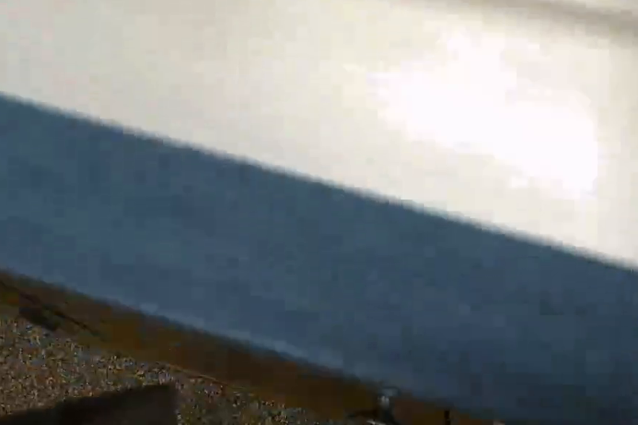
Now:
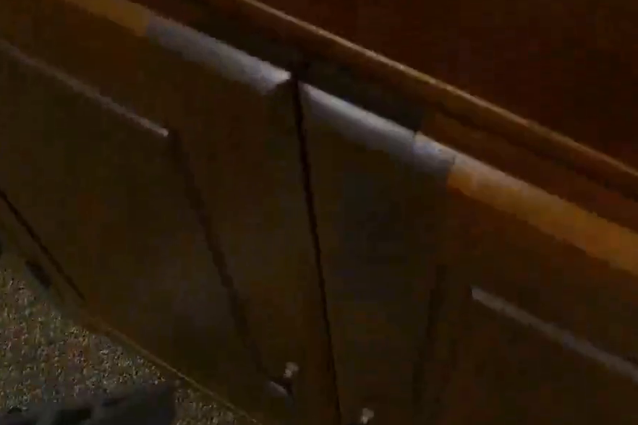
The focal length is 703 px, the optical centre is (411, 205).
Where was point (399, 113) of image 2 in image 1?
out of view
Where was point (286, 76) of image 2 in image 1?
hidden
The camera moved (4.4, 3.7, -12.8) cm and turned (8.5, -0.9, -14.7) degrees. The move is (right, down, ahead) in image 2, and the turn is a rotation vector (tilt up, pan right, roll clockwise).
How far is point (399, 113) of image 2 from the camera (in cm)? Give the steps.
Same point in image 1: out of view, so can't triangulate
Depth by eye ≈ 22.5 cm
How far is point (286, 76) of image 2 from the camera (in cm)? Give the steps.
Same point in image 1: hidden, so can't triangulate
Depth by eye ≈ 23.3 cm
